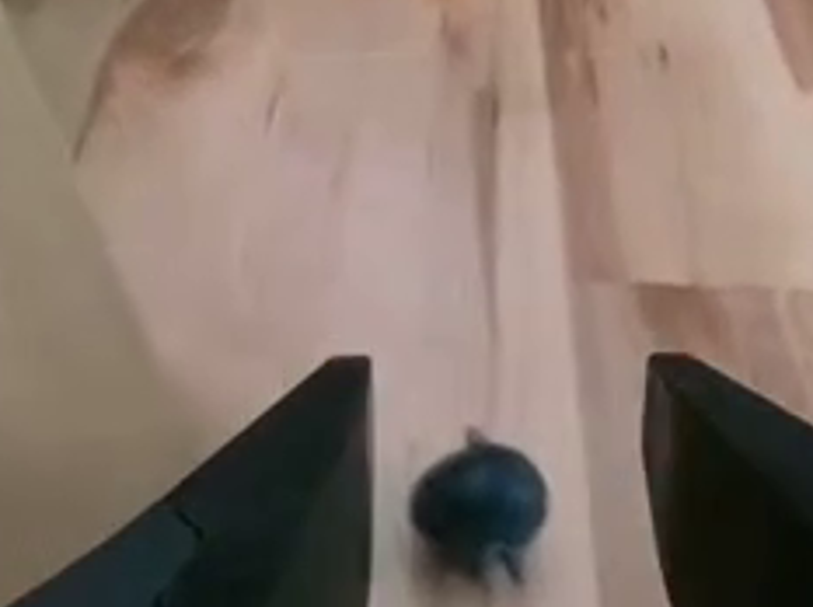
I'd like to know the width of the tiny dark berry. In mm, please. Use a full sentence.
For the tiny dark berry, the width is 14 mm.
